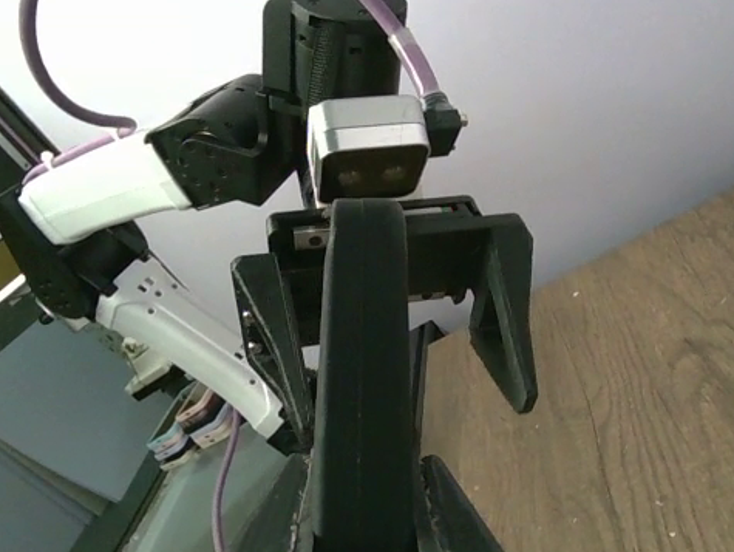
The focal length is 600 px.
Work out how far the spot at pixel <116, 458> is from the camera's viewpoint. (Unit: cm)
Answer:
349 cm
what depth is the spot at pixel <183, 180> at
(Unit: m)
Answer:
0.38 m
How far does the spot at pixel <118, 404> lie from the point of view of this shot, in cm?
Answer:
353 cm
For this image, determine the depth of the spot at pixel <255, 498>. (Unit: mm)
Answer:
751 mm
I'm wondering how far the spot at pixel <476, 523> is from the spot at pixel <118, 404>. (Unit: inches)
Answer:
151 in
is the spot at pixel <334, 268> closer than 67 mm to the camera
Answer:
Nope
